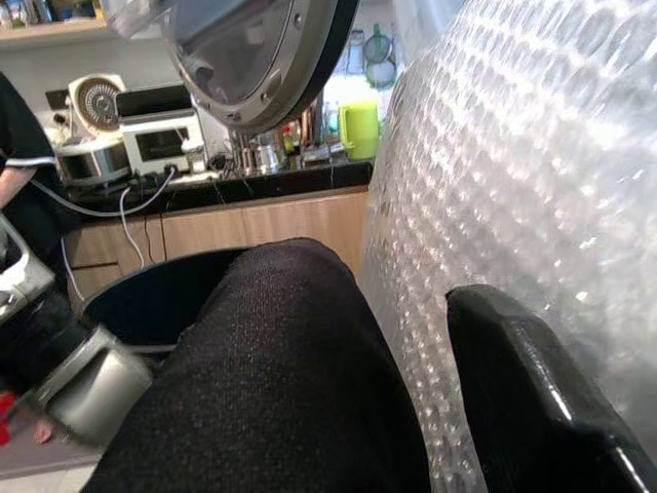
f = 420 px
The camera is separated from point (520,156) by 10.1 centimeters.
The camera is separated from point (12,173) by 95.8 centimeters.
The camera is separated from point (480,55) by 12.9 centimeters.
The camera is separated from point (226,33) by 41.1 centimeters.
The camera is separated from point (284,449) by 6.3 centimeters.
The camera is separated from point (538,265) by 9.3 centimeters.
